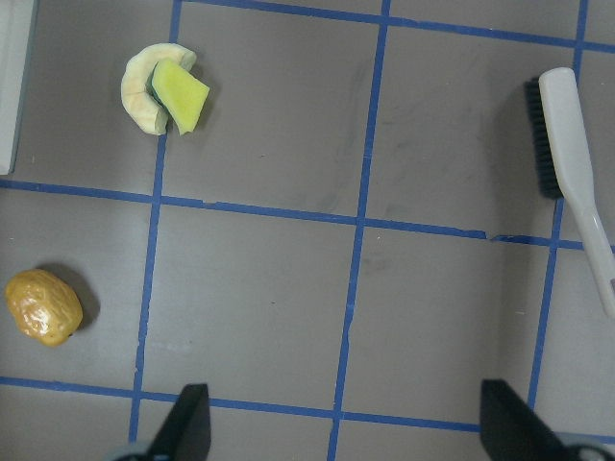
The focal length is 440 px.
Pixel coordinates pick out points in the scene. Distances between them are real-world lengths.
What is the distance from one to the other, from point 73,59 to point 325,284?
399mm

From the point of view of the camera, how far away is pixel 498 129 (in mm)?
534

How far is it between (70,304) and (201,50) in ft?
1.082

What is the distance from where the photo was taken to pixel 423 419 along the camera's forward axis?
54.9 centimetres

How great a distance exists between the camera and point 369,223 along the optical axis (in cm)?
53.6

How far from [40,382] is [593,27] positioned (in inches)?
31.26

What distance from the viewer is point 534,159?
53.7 cm

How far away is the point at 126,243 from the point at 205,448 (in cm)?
43.7

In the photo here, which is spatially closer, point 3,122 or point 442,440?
point 3,122

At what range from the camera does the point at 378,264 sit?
53.9cm

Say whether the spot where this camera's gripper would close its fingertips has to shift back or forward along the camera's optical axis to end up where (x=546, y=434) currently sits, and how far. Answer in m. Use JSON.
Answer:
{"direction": "back", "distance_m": 0.048}

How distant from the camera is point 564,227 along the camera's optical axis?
21.35 inches

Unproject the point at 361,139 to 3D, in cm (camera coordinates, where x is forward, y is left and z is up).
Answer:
(53.1, -5.8, 10.5)

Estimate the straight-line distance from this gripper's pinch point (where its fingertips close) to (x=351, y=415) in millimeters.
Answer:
425

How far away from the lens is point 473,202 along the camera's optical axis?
0.538m

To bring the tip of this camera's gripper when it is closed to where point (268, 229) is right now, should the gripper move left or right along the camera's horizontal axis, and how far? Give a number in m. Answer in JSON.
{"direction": "left", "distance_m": 0.065}

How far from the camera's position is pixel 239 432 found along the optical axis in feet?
1.785

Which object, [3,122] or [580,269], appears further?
[580,269]

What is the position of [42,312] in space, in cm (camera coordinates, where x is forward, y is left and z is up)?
(48.2, 29.5, -9.3)

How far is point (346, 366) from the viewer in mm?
543

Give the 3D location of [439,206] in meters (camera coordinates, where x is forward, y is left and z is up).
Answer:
(0.537, -0.153, 0.026)

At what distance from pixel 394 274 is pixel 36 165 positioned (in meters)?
0.445

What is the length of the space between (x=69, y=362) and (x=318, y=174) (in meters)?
0.377

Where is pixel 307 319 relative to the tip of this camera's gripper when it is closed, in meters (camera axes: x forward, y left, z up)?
(0.380, 0.018, -0.052)
